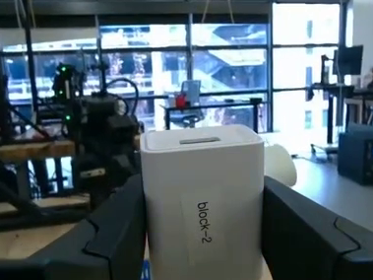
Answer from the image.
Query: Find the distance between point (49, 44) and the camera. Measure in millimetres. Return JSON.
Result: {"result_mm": 3899}
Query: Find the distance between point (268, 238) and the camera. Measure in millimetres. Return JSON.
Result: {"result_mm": 95}
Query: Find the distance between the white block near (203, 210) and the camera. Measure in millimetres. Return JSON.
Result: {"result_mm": 94}
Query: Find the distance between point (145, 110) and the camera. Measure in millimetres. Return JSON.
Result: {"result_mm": 4359}
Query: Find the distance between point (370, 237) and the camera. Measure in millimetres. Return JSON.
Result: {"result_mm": 67}
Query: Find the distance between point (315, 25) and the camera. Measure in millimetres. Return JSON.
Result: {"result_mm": 4607}
